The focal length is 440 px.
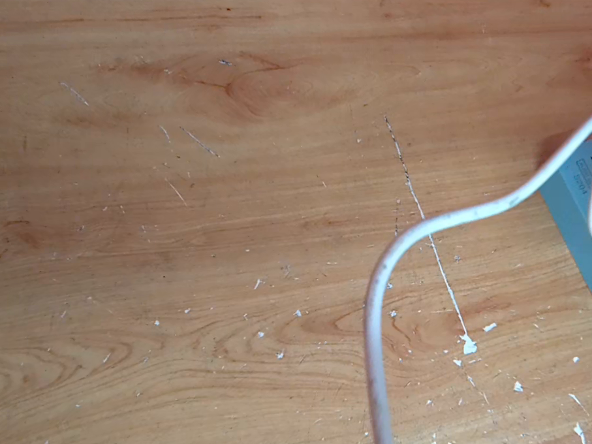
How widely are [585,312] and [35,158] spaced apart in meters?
0.399

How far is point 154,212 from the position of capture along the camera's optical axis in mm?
326

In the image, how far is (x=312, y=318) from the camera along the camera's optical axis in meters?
0.296

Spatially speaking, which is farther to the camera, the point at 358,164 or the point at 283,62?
the point at 283,62

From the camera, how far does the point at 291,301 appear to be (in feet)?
0.987

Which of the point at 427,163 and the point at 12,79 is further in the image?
the point at 12,79

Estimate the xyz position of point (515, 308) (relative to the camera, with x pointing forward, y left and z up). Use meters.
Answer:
(0.293, -0.161, -0.058)

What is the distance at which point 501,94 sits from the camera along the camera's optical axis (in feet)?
1.171

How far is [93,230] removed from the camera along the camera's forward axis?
0.323m

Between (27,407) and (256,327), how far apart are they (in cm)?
13.4

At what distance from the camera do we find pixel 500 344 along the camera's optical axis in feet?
0.933

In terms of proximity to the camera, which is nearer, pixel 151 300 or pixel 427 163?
pixel 151 300

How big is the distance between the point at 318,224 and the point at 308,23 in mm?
162

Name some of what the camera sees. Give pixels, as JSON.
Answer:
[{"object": "thin white cable", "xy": [377, 339]}]

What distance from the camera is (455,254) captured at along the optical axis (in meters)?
0.309

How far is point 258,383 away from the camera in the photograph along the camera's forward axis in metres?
0.283

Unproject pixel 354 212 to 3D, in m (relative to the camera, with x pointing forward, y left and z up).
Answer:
(0.322, -0.045, 0.006)

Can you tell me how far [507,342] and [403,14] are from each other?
0.888 ft
